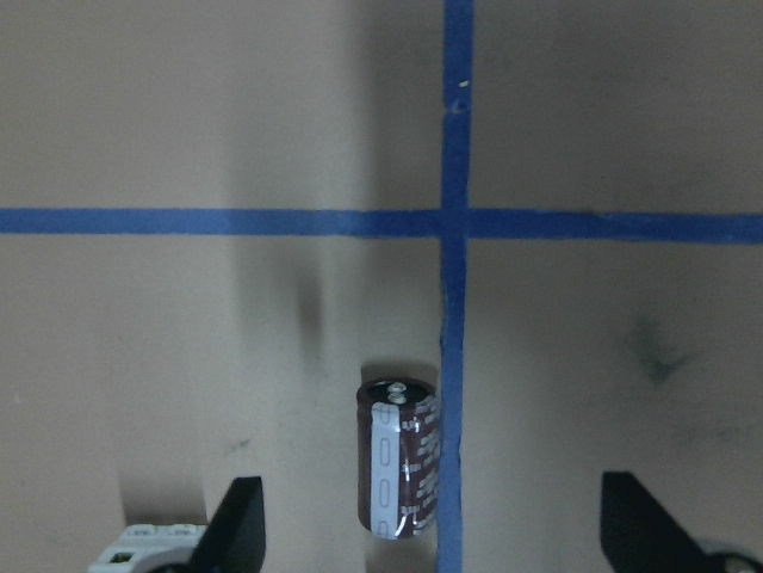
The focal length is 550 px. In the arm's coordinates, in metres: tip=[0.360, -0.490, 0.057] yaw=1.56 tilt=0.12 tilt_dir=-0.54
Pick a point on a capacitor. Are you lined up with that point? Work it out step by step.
Capacitor: pixel (399, 458)
Spot straight below the gripper: (425, 427)
Error right in the picture ≈ -0.010 m
Error up in the picture ≈ -0.010 m
Picture right, in the arm's axes = (cos(yaw), sin(yaw)) = (cos(1.56), sin(1.56)) = (0.011, 1.000)
Picture up, in the arm's axes = (-sin(yaw), cos(yaw)) = (-1.000, 0.011)
Move = error right × picture right + error up × picture up = -0.010 × (0.011, 1.000) + (-0.010) × (-1.000, 0.011) = (0.010, -0.010) m
Target = tip + move = (0.360, -0.490) + (0.010, -0.010) = (0.370, -0.500) m
Distance to move = √(0.010² + (-0.010)²) = 0.014 m
Lined up (within 0.02 m)? 0.014 < 0.02, so yes
